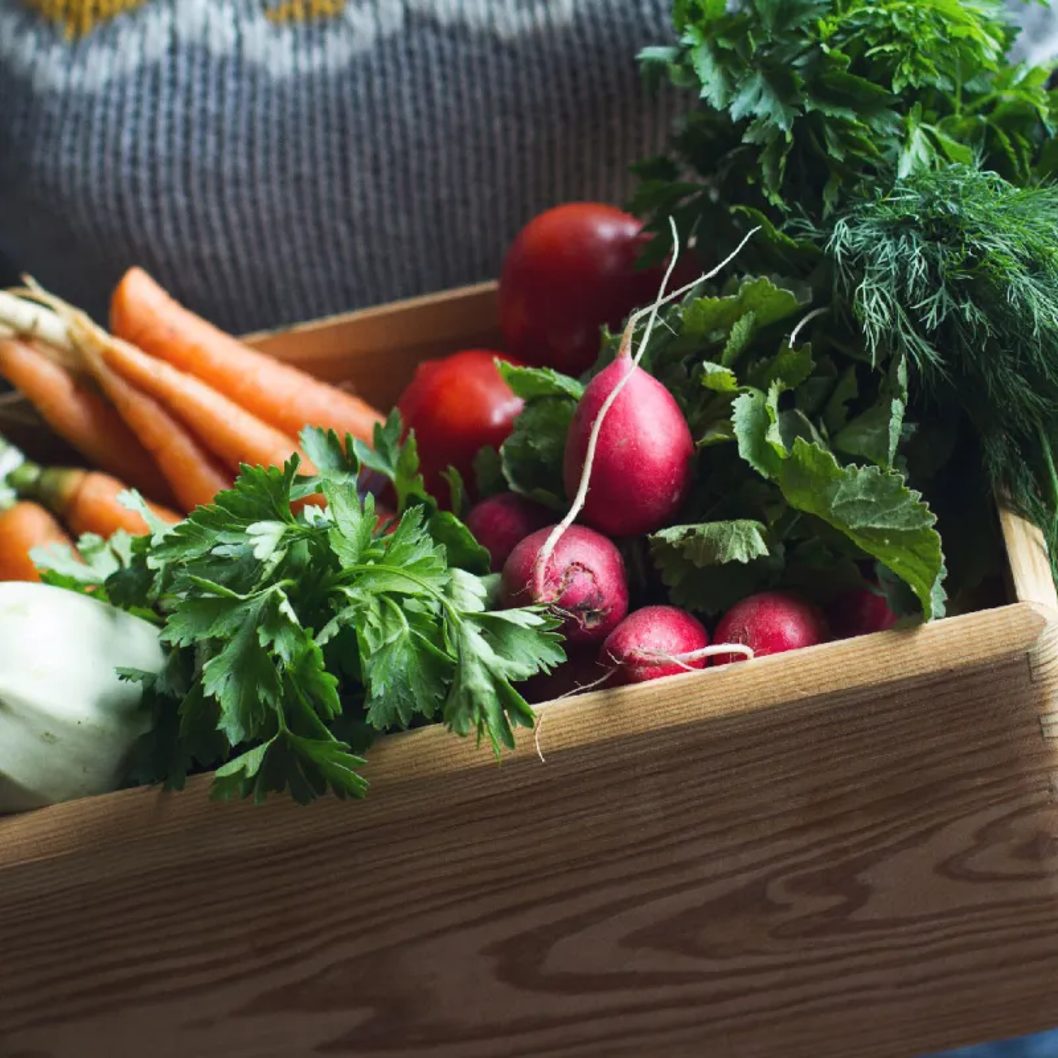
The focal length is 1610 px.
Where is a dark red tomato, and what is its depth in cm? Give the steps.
Location: (574, 283)
Opposite edges: (515, 355), (630, 216)
Apparent span = √((630 − 515)² + (355 − 216)²) = 180 px
Physical span ≈ 6.4 cm
Depth = focal length × physical span / apparent span = 1610 × 6.4 / 180 = 57.2 cm
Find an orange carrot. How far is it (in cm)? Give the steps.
Location: (232, 364)
Opposite edges: (113, 298), (369, 438)
Apparent span = √((369 − 113)² + (438 − 298)²) = 292 px
Physical span ≈ 11.3 cm
Depth = focal length × physical span / apparent span = 1610 × 11.3 / 292 = 62.3 cm
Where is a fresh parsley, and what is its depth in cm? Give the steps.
Location: (316, 627)
Opposite edges: (46, 575), (554, 623)
Apparent span = √((554 − 46)² + (623 − 575)²) = 510 px
Physical span ≈ 13.7 cm
Depth = focal length × physical span / apparent span = 1610 × 13.7 / 510 = 43.2 cm
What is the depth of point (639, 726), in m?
0.437
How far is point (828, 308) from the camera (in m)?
0.489
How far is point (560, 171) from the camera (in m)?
0.656
